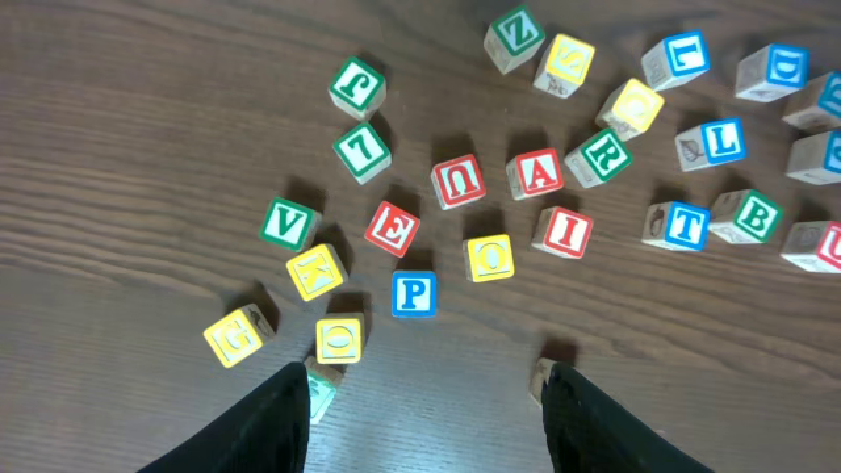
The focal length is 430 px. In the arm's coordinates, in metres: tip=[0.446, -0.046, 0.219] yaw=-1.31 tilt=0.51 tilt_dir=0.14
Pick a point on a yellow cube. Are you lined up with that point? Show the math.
Yellow cube: at (489, 255)
Spot straight below the gripper: (401, 301)
Gap right in the picture ≈ 0.060 m
Gap up in the picture ≈ 0.033 m
Picture right, in the arm's axes = (cos(yaw), sin(yaw)) = (cos(-1.31), sin(-1.31)) = (0.258, -0.966)
Picture up, in the arm's axes = (-sin(yaw), cos(yaw)) = (0.966, 0.258)
Move = gap right × picture right + gap up × picture up = 0.060 × (0.258, -0.966) + 0.033 × (0.966, 0.258) = (0.047, -0.049) m
Goal = tip + move = (0.446, -0.046) + (0.047, -0.049) = (0.493, -0.095) m
Length of the move = √(0.047² + (-0.049)²) = 0.068 m
Lined up (within 0.02 m)? 0.068 ≥ 0.02, so no
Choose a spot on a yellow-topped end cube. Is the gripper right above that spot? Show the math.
Yellow-topped end cube: at (241, 333)
Spot straight below the gripper: (401, 301)
Gap right in the picture ≈ -0.107 m
Gap up in the picture ≈ -0.022 m
Picture right, in the arm's axes = (cos(yaw), sin(yaw)) = (cos(-1.31), sin(-1.31)) = (0.258, -0.966)
Picture up, in the arm's axes = (-sin(yaw), cos(yaw)) = (0.966, 0.258)
Move = gap right × picture right + gap up × picture up = -0.107 × (0.258, -0.966) + (-0.022) × (0.966, 0.258) = (-0.049, 0.098) m
Goal = tip + move = (0.446, -0.046) + (-0.049, 0.098) = (0.397, 0.052) m
Length of the move = √((-0.049)² + 0.098²) = 0.110 m
Lined up (within 0.02 m)? 0.110 ≥ 0.02, so no
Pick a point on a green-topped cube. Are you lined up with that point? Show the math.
Green-topped cube: at (745, 212)
Spot straight below the gripper: (401, 301)
Gap right in the picture ≈ 0.248 m
Gap up in the picture ≈ 0.066 m
Picture right, in the arm's axes = (cos(yaw), sin(yaw)) = (cos(-1.31), sin(-1.31)) = (0.258, -0.966)
Picture up, in the arm's axes = (-sin(yaw), cos(yaw)) = (0.966, 0.258)
Move = gap right × picture right + gap up × picture up = 0.248 × (0.258, -0.966) + 0.066 × (0.966, 0.258) = (0.128, -0.223) m
Goal = tip + move = (0.446, -0.046) + (0.128, -0.223) = (0.574, -0.269) m
Length of the move = √(0.128² + (-0.223)²) = 0.257 m
Lined up (within 0.02 m)? 0.257 ≥ 0.02, so no
